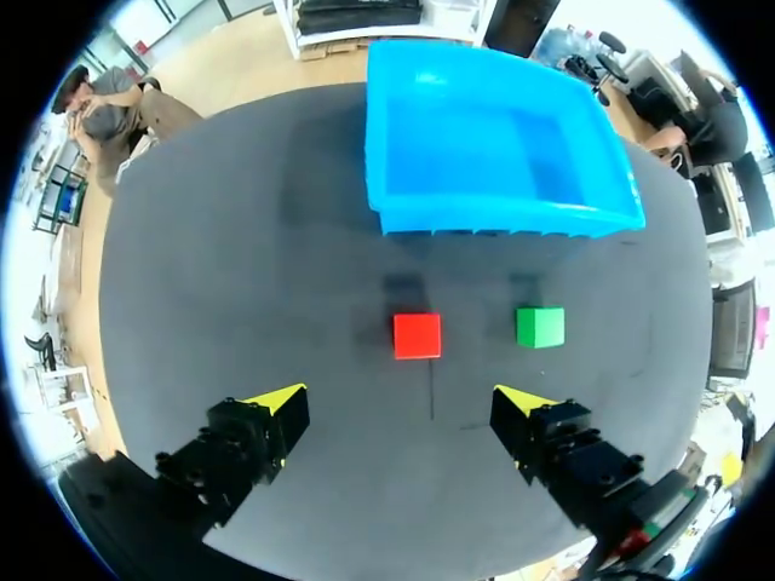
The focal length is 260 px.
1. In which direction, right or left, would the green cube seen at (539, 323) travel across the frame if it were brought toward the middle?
left
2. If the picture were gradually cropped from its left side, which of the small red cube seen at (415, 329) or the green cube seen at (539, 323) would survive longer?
the green cube
